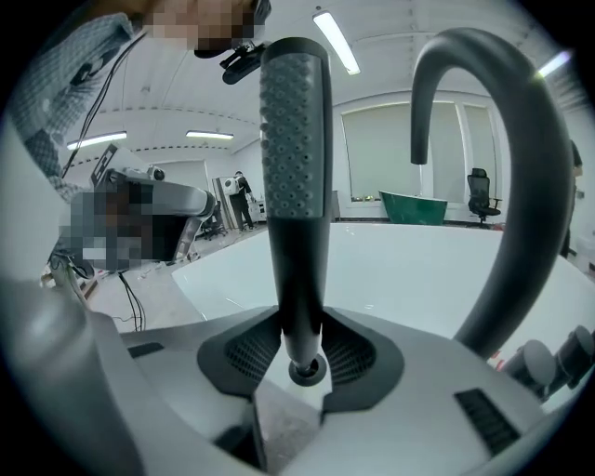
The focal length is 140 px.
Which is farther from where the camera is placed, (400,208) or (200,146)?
(200,146)

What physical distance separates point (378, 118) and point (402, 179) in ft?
5.193

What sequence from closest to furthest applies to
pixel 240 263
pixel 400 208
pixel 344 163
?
pixel 240 263
pixel 400 208
pixel 344 163

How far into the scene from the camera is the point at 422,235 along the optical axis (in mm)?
515

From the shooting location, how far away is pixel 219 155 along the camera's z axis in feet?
14.122

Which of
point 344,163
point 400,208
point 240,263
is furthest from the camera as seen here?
point 344,163

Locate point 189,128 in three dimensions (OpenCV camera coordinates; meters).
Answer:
(-2.807, -2.712, 2.455)

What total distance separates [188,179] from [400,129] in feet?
20.301

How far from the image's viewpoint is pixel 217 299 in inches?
12.82

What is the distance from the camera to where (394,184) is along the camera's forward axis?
9.521 feet

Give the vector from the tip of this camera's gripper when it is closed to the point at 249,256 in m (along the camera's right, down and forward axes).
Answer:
(-0.202, 0.030, 0.448)

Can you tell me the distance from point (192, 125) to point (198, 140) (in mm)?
1184

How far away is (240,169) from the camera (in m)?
4.746

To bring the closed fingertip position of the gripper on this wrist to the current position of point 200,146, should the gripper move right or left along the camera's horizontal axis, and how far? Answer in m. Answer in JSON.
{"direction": "left", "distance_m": 3.349}

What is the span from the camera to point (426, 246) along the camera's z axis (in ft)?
1.483

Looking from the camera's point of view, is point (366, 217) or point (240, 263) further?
point (366, 217)

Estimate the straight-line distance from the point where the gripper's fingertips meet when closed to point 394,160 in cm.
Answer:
388.4

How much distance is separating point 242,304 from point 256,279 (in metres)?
0.104

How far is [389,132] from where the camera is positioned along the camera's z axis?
2.513 metres

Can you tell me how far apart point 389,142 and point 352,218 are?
2108 mm

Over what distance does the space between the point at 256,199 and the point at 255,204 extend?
0.493 metres

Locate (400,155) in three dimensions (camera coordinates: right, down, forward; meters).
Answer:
(2.327, -1.874, 2.599)

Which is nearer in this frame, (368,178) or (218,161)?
(368,178)

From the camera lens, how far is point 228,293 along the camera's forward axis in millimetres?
351

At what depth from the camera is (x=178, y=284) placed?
0.380 meters

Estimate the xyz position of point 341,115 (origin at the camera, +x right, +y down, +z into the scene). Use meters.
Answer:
(1.037, -3.028, 2.814)
